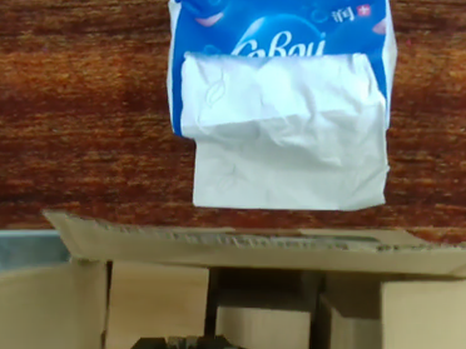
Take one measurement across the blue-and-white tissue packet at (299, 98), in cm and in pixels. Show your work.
True size ~ 14.0 cm
Opposite edges: (169, 97), (388, 100)
Size in pixels = sqrt((388 - 169)**2 + (100 - 97)**2) = 219 px
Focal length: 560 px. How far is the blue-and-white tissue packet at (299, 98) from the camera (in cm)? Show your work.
Distance from the camera = focal length * true size / size in pixels = 560 * 14.0 / 219 = 35.8 cm
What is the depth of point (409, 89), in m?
0.413
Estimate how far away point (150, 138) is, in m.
0.423
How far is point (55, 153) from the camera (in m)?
0.426
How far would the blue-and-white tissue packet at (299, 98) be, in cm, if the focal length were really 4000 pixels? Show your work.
Distance from the camera = focal length * true size / size in pixels = 4000 * 14.0 / 219 = 255.7 cm
